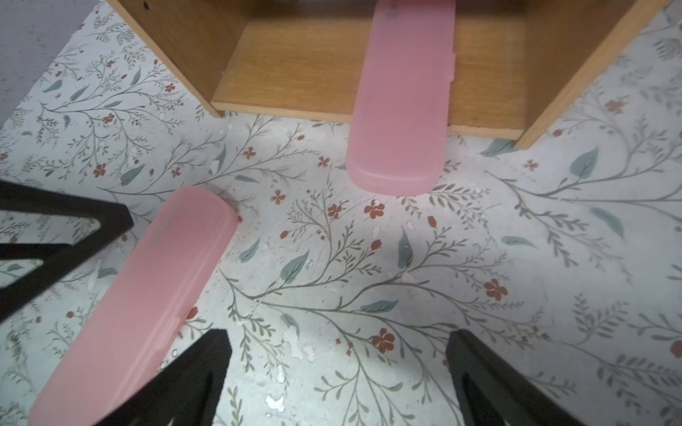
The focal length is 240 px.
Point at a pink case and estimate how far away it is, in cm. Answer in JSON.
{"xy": [119, 348], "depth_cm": 19.6}
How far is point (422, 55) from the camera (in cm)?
21.3
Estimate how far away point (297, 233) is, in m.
0.22
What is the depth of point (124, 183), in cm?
28.1
